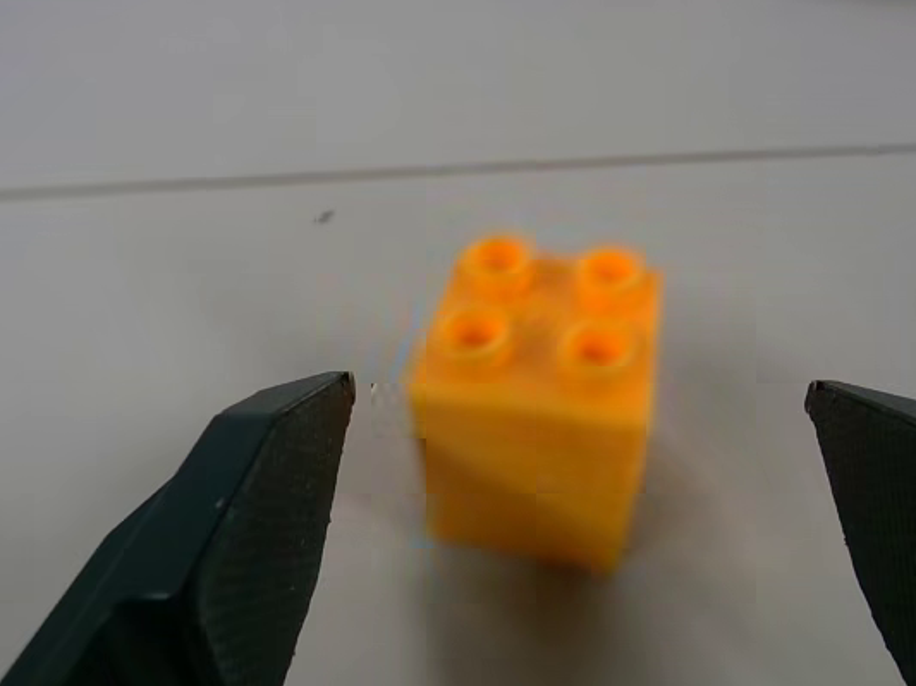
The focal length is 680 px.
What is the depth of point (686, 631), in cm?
10.2
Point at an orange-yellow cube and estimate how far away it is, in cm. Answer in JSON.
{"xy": [537, 399], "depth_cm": 9.1}
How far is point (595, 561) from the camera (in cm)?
11.0
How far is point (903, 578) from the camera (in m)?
0.08
